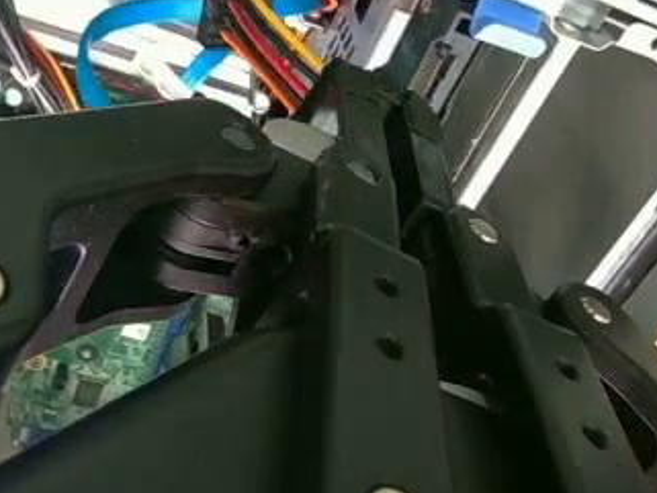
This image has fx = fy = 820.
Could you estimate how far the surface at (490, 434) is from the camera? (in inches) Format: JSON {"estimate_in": 4}
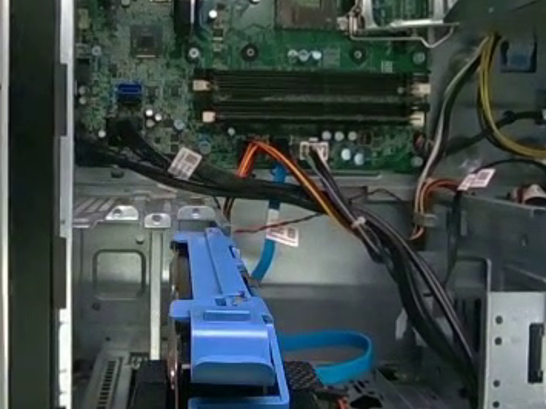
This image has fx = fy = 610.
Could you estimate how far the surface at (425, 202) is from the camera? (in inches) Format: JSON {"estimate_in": 17}
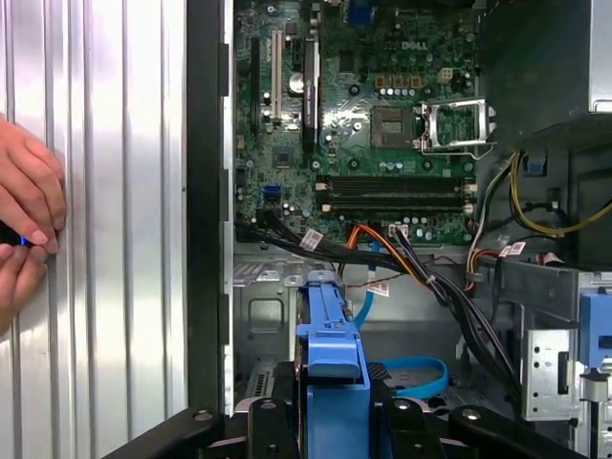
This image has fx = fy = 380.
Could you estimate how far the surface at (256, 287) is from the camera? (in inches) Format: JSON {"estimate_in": 16}
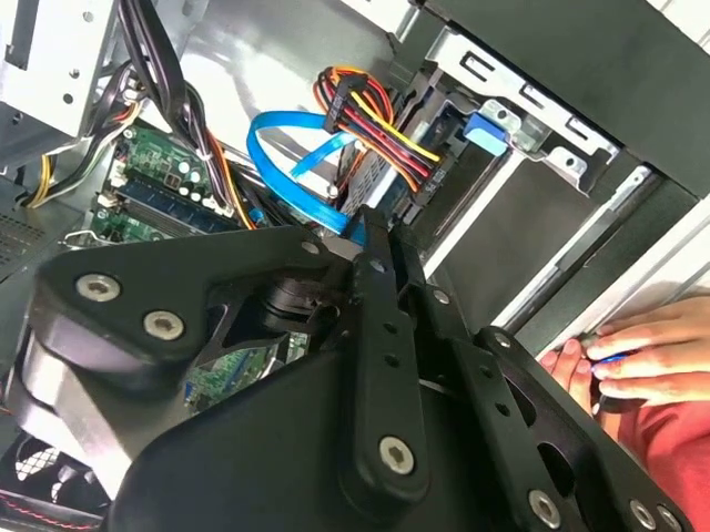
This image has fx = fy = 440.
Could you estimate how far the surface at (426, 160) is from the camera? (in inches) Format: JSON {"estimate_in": 7}
